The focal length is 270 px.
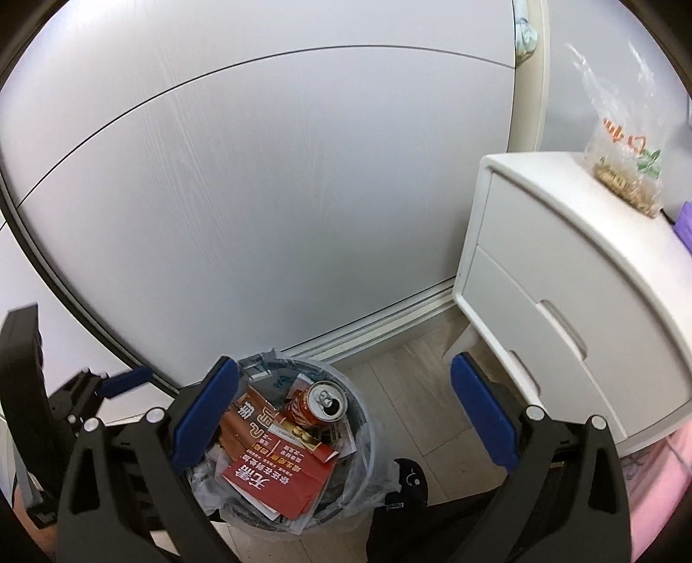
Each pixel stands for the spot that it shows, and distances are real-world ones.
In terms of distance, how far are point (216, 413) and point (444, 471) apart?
606 mm

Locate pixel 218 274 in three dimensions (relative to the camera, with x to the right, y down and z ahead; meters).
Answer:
(-0.204, -0.023, 0.395)

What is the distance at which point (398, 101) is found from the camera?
12.41 inches

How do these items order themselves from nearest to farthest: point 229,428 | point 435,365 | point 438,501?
point 229,428 < point 438,501 < point 435,365

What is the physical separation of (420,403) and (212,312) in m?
0.516

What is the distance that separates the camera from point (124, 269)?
30.7cm

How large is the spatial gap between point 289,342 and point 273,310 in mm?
116

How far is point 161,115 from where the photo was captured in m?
0.207

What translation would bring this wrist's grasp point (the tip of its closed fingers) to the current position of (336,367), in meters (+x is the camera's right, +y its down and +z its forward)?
(-0.023, 0.157, 0.510)

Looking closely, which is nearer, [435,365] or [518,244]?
[518,244]

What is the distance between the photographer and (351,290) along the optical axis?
548mm

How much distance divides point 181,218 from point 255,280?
0.552 ft

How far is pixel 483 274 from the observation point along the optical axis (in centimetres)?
35.2

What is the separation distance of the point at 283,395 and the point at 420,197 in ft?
1.386

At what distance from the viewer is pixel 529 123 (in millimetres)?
380

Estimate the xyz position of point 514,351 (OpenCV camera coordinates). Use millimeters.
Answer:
(254, 93, 330)

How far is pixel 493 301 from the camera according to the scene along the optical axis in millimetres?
350

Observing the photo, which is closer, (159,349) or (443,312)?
(159,349)

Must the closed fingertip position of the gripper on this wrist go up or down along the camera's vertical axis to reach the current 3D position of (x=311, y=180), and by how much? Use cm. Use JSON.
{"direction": "up", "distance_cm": 19.3}

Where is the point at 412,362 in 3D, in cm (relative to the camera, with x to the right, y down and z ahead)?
(18.1, 19.5, 67.7)

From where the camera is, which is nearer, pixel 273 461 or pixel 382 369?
pixel 273 461

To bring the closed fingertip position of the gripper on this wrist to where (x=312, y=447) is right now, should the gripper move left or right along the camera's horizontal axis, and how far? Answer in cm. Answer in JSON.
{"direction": "left", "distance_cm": 4.5}

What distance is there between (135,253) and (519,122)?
2.513 feet

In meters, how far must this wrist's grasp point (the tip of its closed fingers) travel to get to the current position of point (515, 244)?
0.260

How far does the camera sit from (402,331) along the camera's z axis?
649 millimetres

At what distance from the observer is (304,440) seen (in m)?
0.320

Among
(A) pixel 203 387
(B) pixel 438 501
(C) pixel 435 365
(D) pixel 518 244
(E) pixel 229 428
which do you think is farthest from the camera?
(C) pixel 435 365
